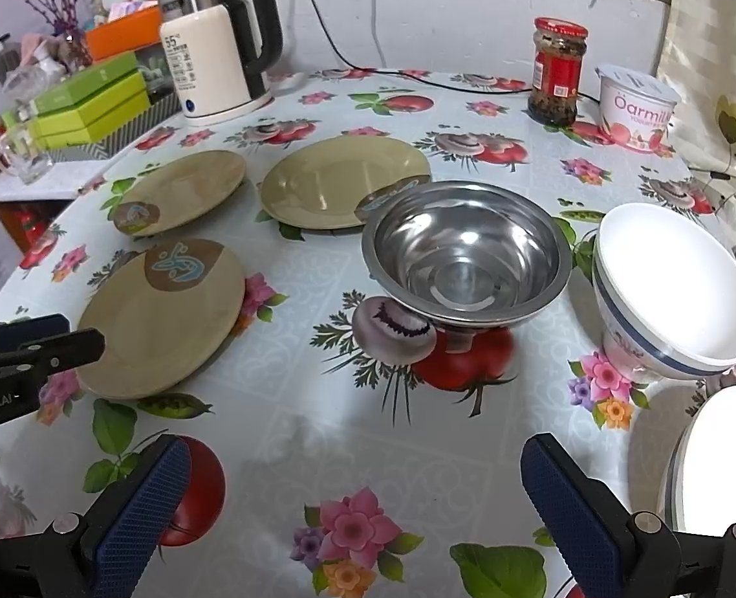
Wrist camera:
farther object (the spot at (97, 522) | the spot at (471, 569))	The spot at (471, 569)
the spot at (662, 422)/the spot at (11, 296) closer to camera	The spot at (662, 422)
the spot at (158, 98) camera depth	24.0 inches
